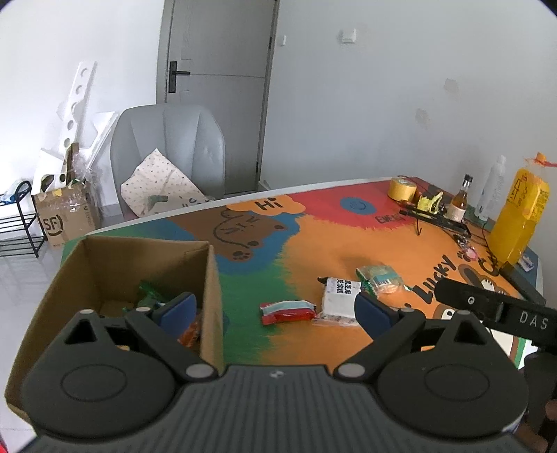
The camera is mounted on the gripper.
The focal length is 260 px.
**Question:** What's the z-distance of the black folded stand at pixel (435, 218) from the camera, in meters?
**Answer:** around 0.584 meters

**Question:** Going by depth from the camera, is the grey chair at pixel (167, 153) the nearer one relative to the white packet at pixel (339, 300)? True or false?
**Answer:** false

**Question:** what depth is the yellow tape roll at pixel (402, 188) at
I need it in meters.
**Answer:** around 0.644 meters

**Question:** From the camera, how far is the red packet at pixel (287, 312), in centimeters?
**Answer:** around 29.4 centimeters

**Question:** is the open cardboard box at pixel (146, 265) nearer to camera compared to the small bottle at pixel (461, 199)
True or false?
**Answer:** true

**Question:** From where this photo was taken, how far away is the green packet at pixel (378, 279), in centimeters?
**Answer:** around 35.1 centimeters

